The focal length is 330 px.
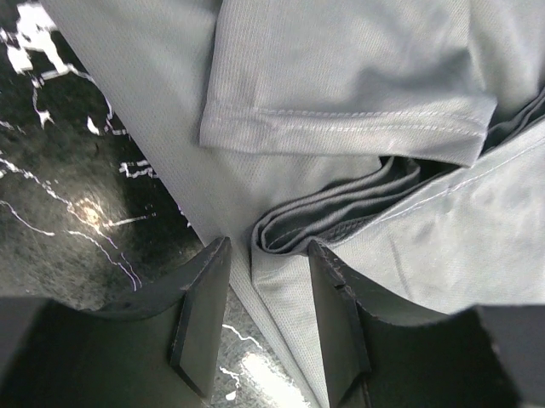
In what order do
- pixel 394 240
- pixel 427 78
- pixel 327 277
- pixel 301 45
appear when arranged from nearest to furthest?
pixel 327 277, pixel 301 45, pixel 427 78, pixel 394 240

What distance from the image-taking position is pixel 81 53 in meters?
0.120

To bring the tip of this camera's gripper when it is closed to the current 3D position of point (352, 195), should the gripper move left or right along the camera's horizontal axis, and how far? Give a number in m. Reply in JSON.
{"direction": "right", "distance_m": 0.040}

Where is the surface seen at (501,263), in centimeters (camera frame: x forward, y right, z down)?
(20.9, 14.6, 3.6)

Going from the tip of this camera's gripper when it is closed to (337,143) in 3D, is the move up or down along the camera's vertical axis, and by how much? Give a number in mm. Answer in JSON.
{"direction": "up", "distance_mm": 46}

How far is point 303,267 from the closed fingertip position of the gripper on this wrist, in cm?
3.1

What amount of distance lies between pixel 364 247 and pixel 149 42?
0.455 ft

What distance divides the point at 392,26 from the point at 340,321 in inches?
5.16

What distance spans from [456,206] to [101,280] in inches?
7.36

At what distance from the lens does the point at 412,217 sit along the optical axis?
18.0 centimetres

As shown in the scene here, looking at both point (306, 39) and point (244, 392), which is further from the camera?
point (244, 392)

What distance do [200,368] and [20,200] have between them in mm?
98

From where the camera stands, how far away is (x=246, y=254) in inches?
6.30

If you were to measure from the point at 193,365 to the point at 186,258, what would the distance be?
0.256 feet

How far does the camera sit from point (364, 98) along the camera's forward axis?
5.46 inches

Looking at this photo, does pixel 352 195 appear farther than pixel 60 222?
Yes

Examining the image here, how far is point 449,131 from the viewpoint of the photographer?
0.479ft

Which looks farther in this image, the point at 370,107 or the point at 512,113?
the point at 512,113

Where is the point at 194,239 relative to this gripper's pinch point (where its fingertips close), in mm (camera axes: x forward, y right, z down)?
(7, -35, -4)

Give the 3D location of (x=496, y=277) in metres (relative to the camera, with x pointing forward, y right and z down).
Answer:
(0.210, 0.143, 0.045)

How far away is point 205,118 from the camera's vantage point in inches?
5.18

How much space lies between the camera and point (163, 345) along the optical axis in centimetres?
6.0

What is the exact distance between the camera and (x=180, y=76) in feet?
0.424

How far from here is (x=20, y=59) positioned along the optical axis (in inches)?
4.56

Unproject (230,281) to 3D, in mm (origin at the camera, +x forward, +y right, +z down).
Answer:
(164, -22, 37)

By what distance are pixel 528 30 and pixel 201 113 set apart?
0.176m

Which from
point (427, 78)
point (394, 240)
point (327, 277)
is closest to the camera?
point (327, 277)
